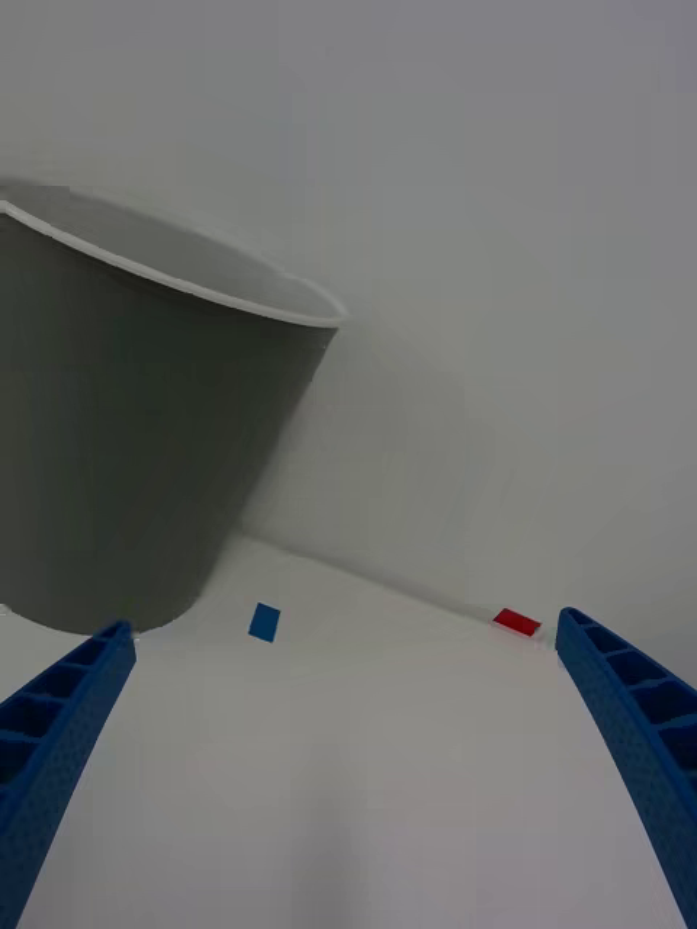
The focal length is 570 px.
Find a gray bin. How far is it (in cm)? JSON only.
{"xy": [129, 450], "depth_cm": 29.3}
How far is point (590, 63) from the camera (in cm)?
37.0
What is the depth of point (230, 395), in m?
0.292
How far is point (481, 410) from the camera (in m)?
0.475
